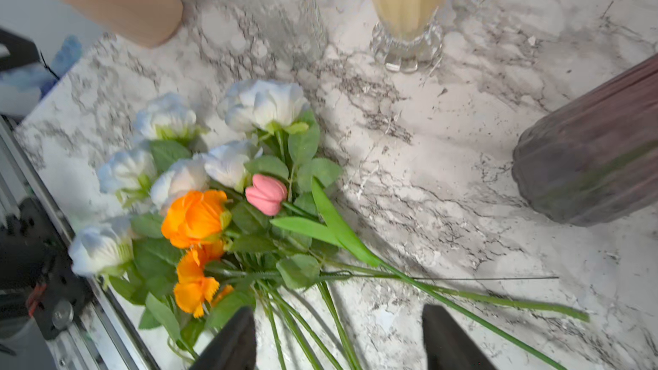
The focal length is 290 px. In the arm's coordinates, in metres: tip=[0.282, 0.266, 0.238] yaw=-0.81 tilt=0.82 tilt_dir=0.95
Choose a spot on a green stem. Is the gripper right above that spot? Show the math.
Green stem: pixel (350, 354)
Spot straight below the gripper: (375, 287)
Offset right in the image: about -0.026 m
Offset up in the image: about -0.058 m
Image right, in the arm's axes = (cos(yaw), sin(yaw)) = (cos(-0.81), sin(-0.81)) = (0.689, -0.724)
Image up, in the arm's axes = (-sin(yaw), cos(yaw)) = (0.724, 0.689)
Move = offset right * image right + offset up * image up = -0.026 * (0.689, -0.724) + (-0.058) * (0.724, 0.689) = (-0.060, -0.021) m
Target = tip + move = (0.282, 0.266) + (-0.060, -0.021) = (0.222, 0.245) m
Length of the move = sqrt((-0.060)^2 + (-0.021)^2) = 0.064 m
Lined up (within 0.02 m)? 0.064 >= 0.02, so no
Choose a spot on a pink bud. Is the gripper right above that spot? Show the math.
Pink bud: pixel (266, 195)
Spot straight below the gripper: (375, 287)
Offset right in the image: about -0.101 m
Offset up in the image: about 0.082 m
Image right, in the arm's axes = (cos(yaw), sin(yaw)) = (cos(-0.81), sin(-0.81)) = (0.689, -0.724)
Image up, in the arm's axes = (-sin(yaw), cos(yaw)) = (0.724, 0.689)
Move = offset right * image right + offset up * image up = -0.101 * (0.689, -0.724) + 0.082 * (0.724, 0.689) = (-0.010, 0.130) m
Target = tip + move = (0.282, 0.266) + (-0.010, 0.130) = (0.272, 0.396) m
Length of the move = sqrt((-0.010)^2 + 0.130^2) = 0.130 m
Lined up (within 0.02 m)? 0.130 >= 0.02, so no
